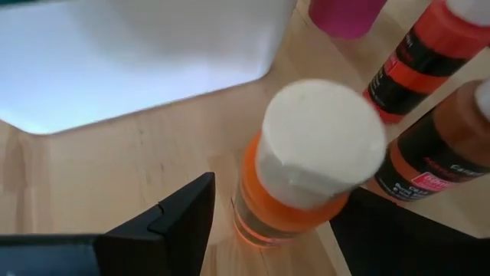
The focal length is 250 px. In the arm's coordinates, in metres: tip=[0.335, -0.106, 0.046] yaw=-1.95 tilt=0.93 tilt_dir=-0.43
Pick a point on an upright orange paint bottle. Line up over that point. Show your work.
Upright orange paint bottle: at (306, 164)
Where the gripper would land: (270, 183)
Error right in the picture ~ -0.001 m
Error up in the picture ~ -0.021 m (as if seen from straight overhead; perspective puts the point's pixel above the landing spot)
Picture right, in the arm's axes = (cos(yaw), sin(yaw)) = (cos(-1.95), sin(-1.95)) = (-0.370, -0.929)
Picture up, in the arm's axes = (-sin(yaw), cos(yaw)) = (0.929, -0.370)
Move = error right * picture right + error up * picture up = -0.001 * (-0.370, -0.929) + (-0.021) * (0.929, -0.370) = (-0.019, 0.009) m
Target = tip + move = (0.335, -0.106) + (-0.019, 0.009) = (0.316, -0.097) m
Distance to move = sqrt((-0.019)**2 + 0.009**2) = 0.021 m
Lined up before the move (within 0.02 m)? 0.021 >= 0.02, so no
